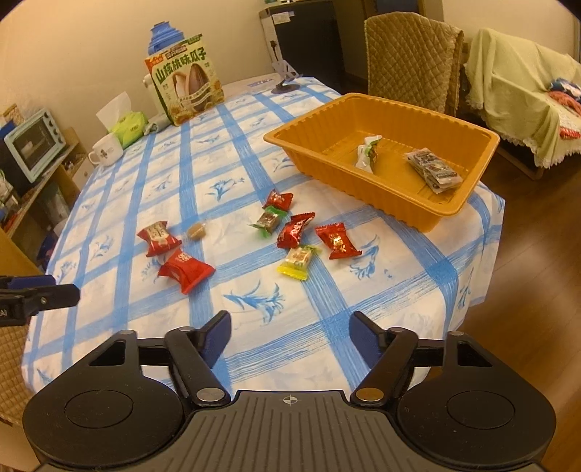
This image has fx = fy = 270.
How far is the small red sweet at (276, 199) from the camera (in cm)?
34.9
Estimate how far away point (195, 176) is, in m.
0.457
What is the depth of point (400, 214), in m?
0.278
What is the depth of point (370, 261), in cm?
26.5
